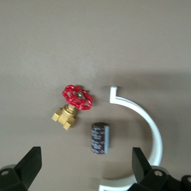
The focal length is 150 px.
Relative to the end effector, the white curved clamp located at column 155, row 131 falls on the right.
Aligning the TCP with the dark brown electrolytic capacitor located at column 100, row 137 requires a shift to the right.
Depth-wise, along the approach, the white curved clamp located at column 155, row 131 lies in front of the fingers by 7.8 cm.
Lining up the fingers on the red handwheel located at column 73, row 104 means moving them 2.3 cm to the left and 4.7 cm up.
For the arm to point straight at the white curved clamp located at column 155, row 131, its up/down shift in the gripper's own frame is 0.1 cm up.
